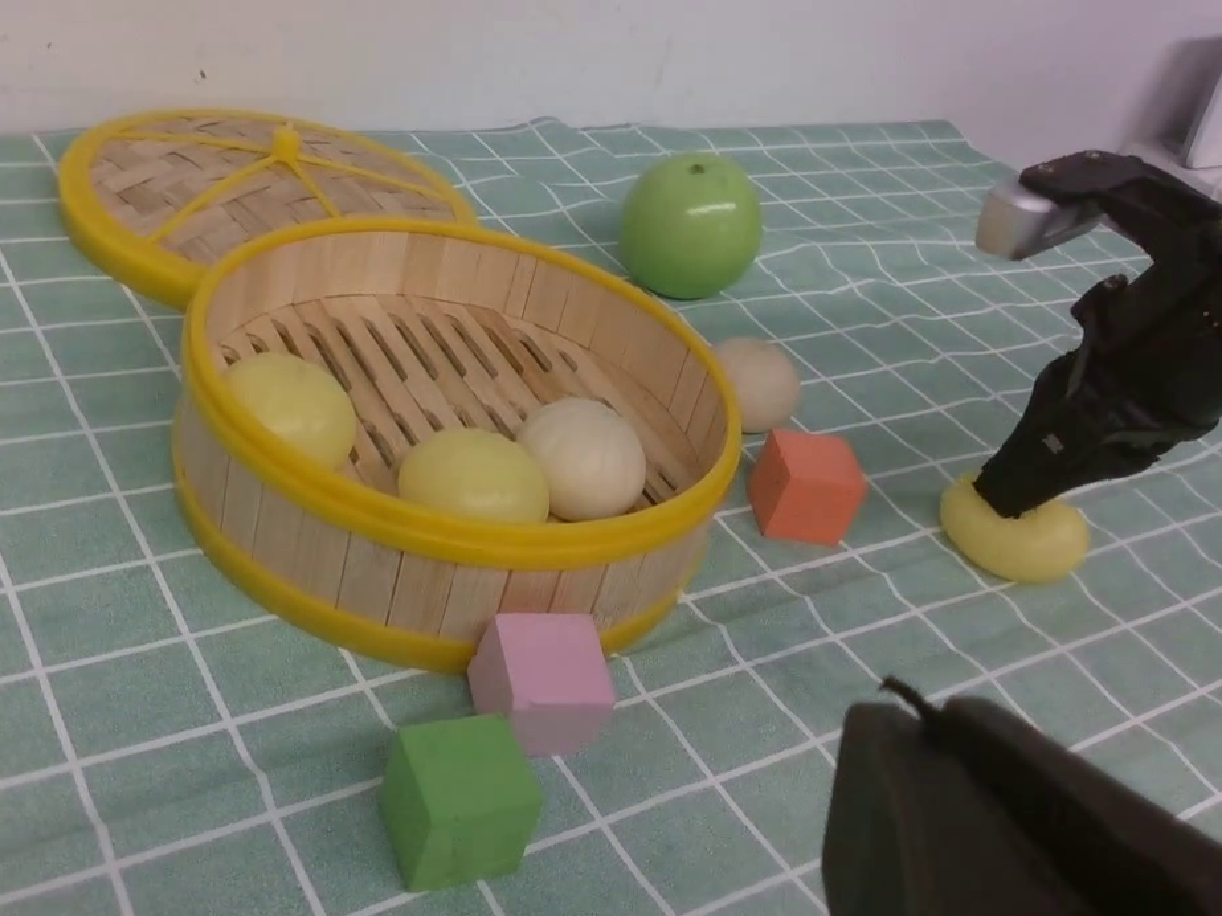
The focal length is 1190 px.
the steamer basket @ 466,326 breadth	19 centimetres
